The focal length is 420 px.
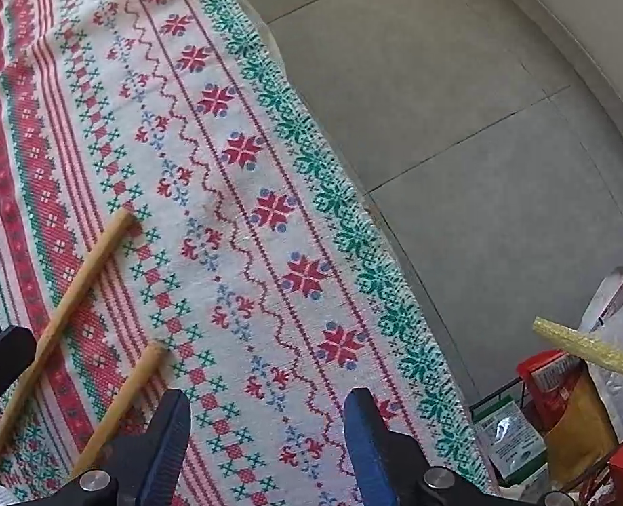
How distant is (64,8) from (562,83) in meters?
0.60

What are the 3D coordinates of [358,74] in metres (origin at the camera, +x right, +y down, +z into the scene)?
(0.067, -0.242, 0.529)

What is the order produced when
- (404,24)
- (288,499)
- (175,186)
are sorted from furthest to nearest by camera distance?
1. (404,24)
2. (175,186)
3. (288,499)

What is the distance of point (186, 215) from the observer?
0.551ft

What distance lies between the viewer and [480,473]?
14.4 centimetres

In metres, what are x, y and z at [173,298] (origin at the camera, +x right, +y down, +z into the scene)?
(-0.057, 0.019, 0.166)

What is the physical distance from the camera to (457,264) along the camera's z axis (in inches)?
18.76

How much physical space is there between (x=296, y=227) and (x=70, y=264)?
0.11m

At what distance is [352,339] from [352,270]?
0.086 ft

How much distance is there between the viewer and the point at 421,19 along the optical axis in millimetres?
530

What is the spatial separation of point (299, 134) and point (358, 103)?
0.39 metres

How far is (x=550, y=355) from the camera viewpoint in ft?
1.13

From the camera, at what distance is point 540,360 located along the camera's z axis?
0.35m

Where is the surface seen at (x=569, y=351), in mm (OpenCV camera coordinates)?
(167, 57, 225)

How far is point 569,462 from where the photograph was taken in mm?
304

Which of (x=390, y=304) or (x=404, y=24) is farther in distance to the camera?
(x=404, y=24)

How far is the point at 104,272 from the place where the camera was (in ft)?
0.56

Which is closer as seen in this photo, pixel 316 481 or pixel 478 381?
pixel 316 481

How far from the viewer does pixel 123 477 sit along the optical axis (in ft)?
0.23

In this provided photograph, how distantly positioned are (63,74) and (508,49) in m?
0.56

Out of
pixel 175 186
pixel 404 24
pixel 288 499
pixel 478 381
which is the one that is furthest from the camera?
pixel 404 24

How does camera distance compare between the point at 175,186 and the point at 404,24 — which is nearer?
the point at 175,186

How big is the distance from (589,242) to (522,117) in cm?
18.4
